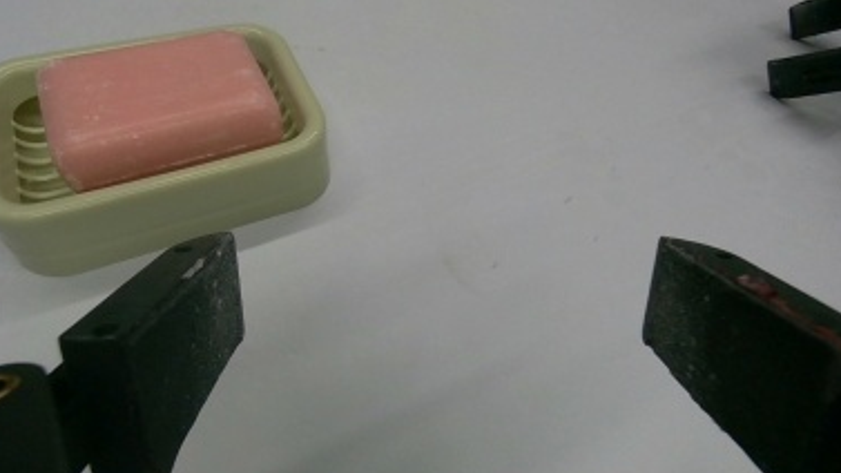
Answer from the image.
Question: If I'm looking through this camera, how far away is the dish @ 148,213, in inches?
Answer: 6.7 inches from the camera.

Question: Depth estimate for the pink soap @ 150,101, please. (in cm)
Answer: Depth: 16.9 centimetres.

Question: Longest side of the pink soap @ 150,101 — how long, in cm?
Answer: My estimate is 7.4 centimetres.

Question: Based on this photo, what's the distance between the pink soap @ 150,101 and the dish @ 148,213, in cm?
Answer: Roughly 3.9 centimetres.

